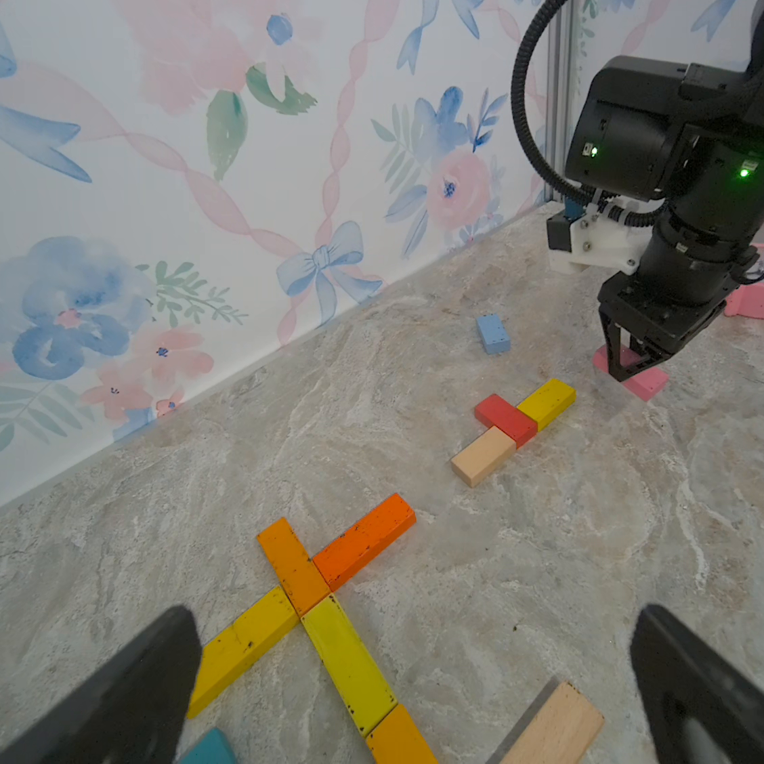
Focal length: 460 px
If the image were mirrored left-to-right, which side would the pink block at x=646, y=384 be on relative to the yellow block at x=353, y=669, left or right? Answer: left
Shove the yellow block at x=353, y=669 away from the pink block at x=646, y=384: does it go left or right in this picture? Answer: left
